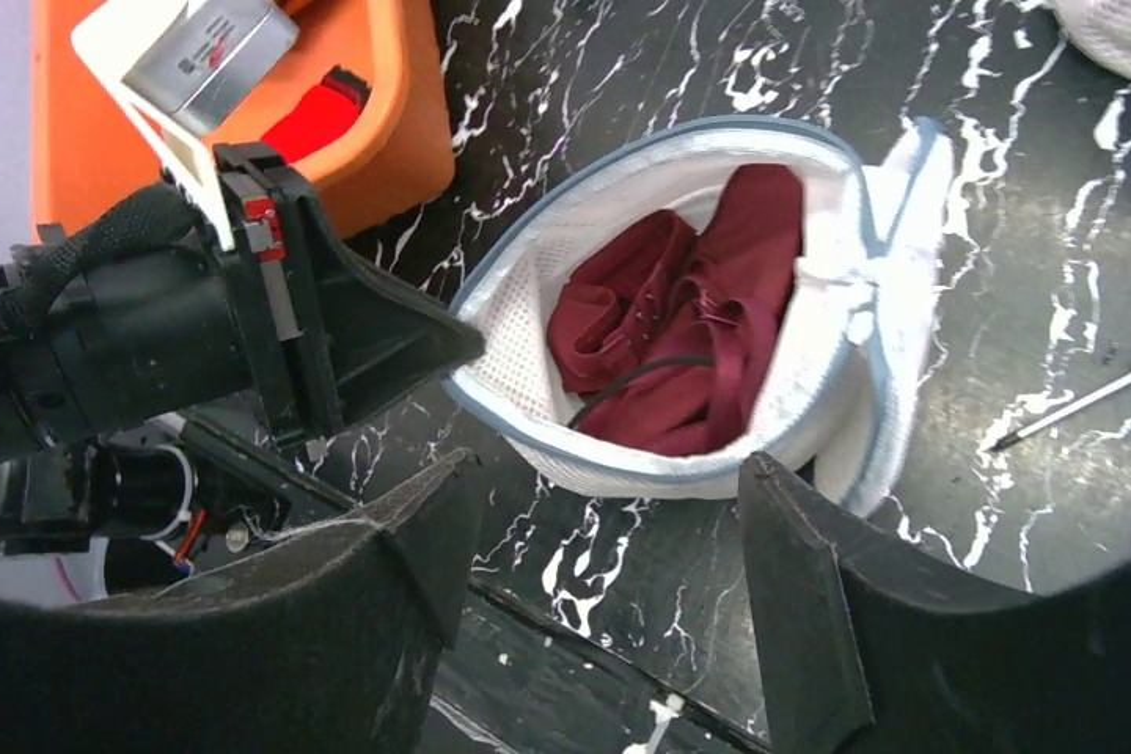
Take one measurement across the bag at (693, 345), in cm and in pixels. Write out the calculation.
True size ≈ 14.5 cm
Edge pixels: (683, 497), (709, 118)
Size in pixels = √((709 - 683)² + (497 - 118)²) = 380 px
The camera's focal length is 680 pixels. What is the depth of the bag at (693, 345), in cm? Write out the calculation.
Distance = focal length · true size / size in pixels = 680 · 14.5 / 380 = 25.9 cm
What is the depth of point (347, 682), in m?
0.08
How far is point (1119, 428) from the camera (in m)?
0.30
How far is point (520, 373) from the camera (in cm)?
30.7
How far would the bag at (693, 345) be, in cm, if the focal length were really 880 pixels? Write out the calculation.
Distance = focal length · true size / size in pixels = 880 · 14.5 / 380 = 33.6 cm
